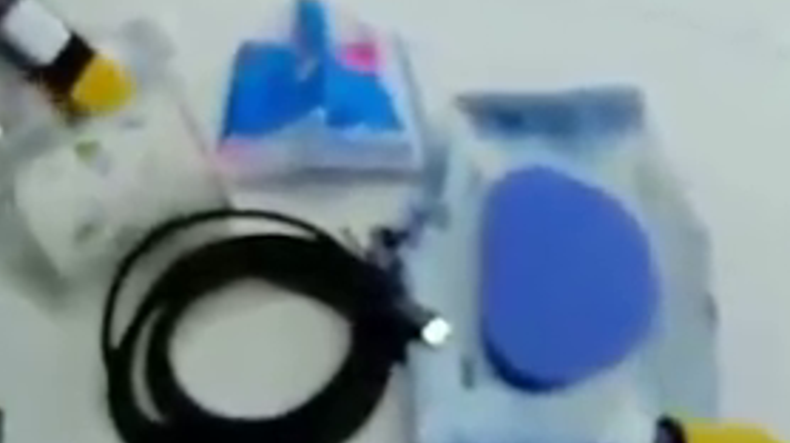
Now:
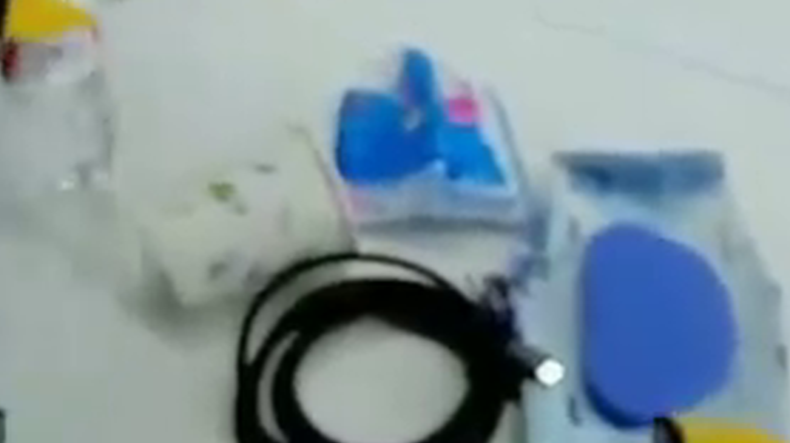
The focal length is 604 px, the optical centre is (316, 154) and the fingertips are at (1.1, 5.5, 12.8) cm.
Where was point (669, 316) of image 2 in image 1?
[579, 267]
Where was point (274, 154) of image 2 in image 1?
[142, 108]
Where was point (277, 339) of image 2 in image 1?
[150, 304]
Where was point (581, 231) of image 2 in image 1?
[482, 177]
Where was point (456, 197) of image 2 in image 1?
[347, 145]
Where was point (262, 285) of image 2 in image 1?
[131, 247]
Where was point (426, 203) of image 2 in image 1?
[316, 154]
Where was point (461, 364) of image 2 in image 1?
[346, 325]
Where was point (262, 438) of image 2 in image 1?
[135, 410]
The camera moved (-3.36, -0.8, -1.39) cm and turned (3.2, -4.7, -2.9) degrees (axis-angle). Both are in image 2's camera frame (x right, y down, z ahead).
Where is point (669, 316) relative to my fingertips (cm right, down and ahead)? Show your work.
Match in image 1: (579, 267)
Lens distortion: too large to triangulate
Depth by eye ≈ 22.3 cm
Right of the camera ≈ 15.3 cm
Down from the camera ≈ 7.0 cm
Offset = (right, down, depth) - fingertips = (15.3, 7.0, 22.3) - (1.1, 5.5, 12.8) = (14.2, 1.5, 9.5) cm
If I closed now, would that point be between the fingertips? no
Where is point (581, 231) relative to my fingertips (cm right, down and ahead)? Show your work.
Match in image 1: (482, 177)
Lens distortion: too large to triangulate
Depth by eye ≈ 28.0 cm
Right of the camera ≈ 13.2 cm
Down from the camera ≈ 3.8 cm
Offset = (right, down, depth) - fingertips = (13.2, 3.8, 28.0) - (1.1, 5.5, 12.8) = (12.1, -1.7, 15.2) cm
If I closed now, would that point be between the fingertips? no
